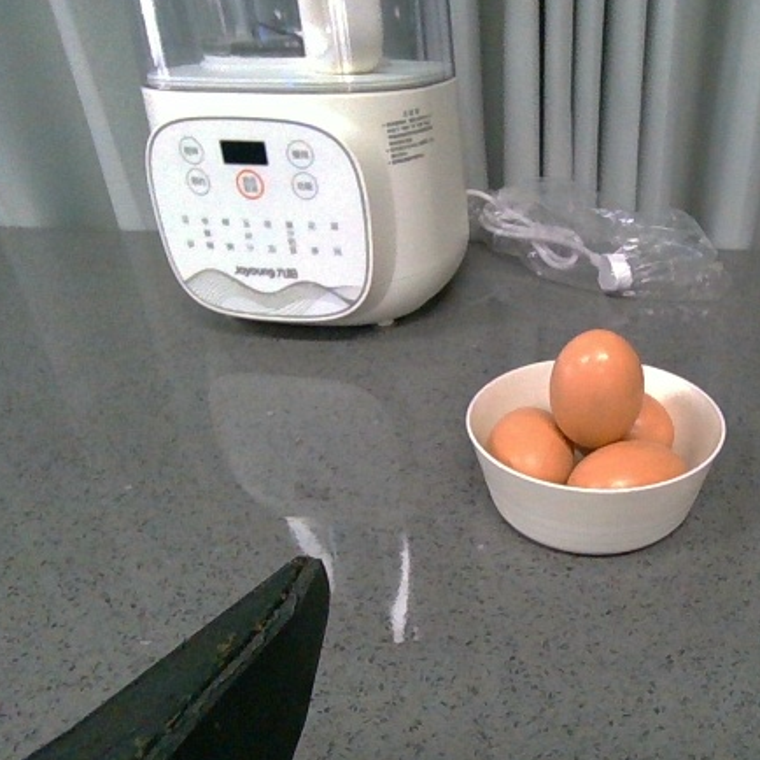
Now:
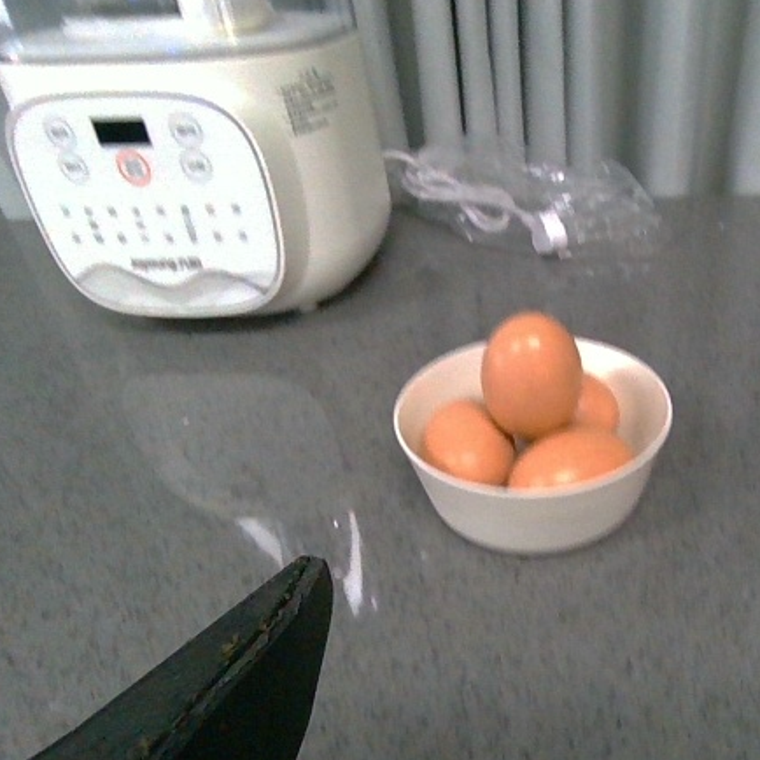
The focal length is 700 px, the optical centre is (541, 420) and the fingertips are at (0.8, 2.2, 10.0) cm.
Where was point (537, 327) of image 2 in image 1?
[607, 343]
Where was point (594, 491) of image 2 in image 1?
[647, 496]
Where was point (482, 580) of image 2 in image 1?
[535, 573]
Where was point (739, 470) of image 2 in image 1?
out of view
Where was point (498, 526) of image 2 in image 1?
[554, 523]
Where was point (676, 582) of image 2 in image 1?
[719, 591]
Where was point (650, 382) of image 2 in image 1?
[706, 406]
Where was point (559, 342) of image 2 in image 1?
[625, 357]
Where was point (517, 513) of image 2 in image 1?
[573, 511]
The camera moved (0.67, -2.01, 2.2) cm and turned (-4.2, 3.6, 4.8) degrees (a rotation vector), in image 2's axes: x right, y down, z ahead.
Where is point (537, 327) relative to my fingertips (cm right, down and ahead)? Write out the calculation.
In image 1: (607, 343)
Lens distortion: small
Corrected for the turn = (607, 343) rotated by (4.2, -3.6, -4.8) degrees = (554, 288)
Disparity in y = 288 - 327 = -39 px
Pixels from centre = 288 - 420 = -132 px
Depth = (focal length * move down - pixels from centre * move ahead) / disparity = (700 * (-2.01) - (-132) * 2.2) / (-39) = (-1407 - (-290.4)) / (-39) = -1116.6 / (-39) = 28.6 cm
Right of the camera = (x - centre x) * depth / focal length = (537 - 541) * 28.6 / 700 = -0.2 cm
Down from the camera = (y - centre y) * depth / focal length = (327 - 420) * 28.6 / 700 = -3.8 cm
Offset = (right, down, depth) - fingertips = (-0.2, -3.8, 28.6) - (0.8, 2.2, 10.0) = (-1.0, -6.0, 18.6) cm
Is that point where the fingertips would close? no
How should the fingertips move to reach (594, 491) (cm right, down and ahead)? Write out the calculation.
In image 1: (647, 496)
Lens distortion: small
Corrected for the turn = (647, 496) rotated by (4.2, -3.6, -4.8) degrees = (606, 437)
Disparity in y = 437 - 491 = -54 px
Pixels from centre = 437 - 420 = 17 px
Depth = (focal length * move down - pixels from centre * move ahead) / disparity = (700 * (-2.01) - 17 * 2.2) / (-54) = (-1407 - 37.4) / (-54) = -1444.4 / (-54) = 26.7 cm
Right of the camera = (x - centre x) * depth / focal length = (594 - 541) * 26.7 / 700 = 2.0 cm
Down from the camera = (y - centre y) * depth / focal length = (491 - 420) * 26.7 / 700 = 2.7 cm
Offset = (right, down, depth) - fingertips = (2.0, 2.7, 26.7) - (0.8, 2.2, 10.0) = (1.2, 0.5, 16.7) cm
Is that point where the fingertips would close? no
